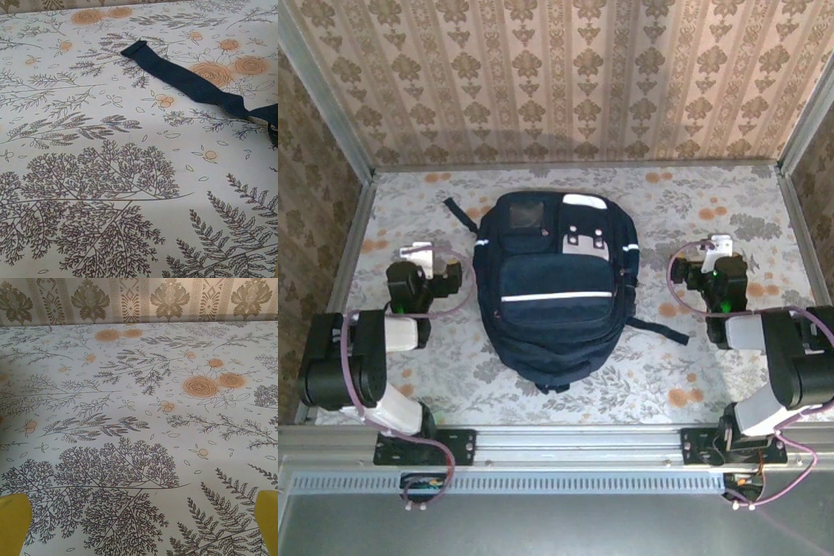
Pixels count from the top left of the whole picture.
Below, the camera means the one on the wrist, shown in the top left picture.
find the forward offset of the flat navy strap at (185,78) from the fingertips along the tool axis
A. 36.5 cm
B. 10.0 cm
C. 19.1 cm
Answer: C.
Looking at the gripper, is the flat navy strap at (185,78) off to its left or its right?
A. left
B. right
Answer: B.
